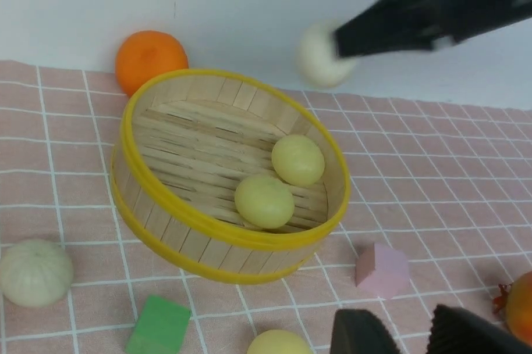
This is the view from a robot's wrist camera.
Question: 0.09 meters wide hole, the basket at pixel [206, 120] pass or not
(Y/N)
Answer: N.

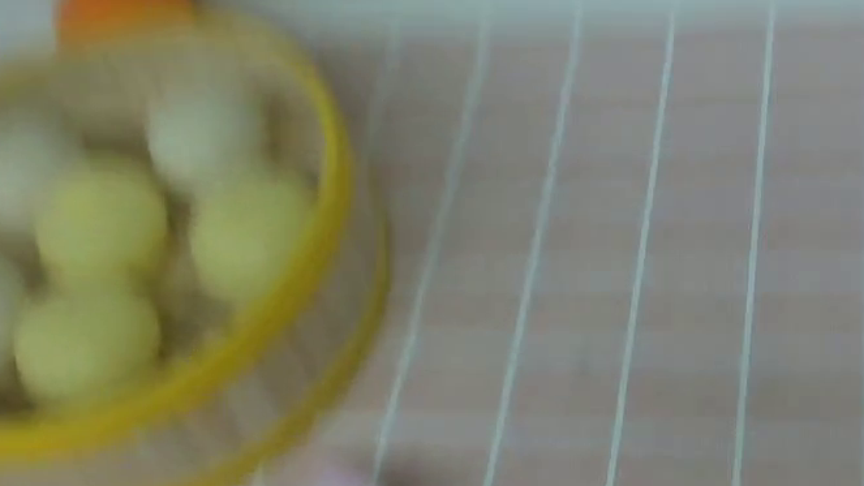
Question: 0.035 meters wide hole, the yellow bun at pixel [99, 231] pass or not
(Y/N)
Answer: N.

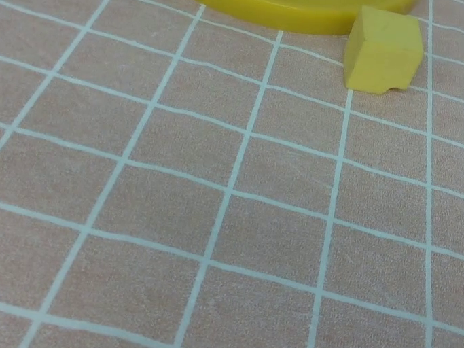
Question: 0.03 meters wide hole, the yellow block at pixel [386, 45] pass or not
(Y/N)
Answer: N.

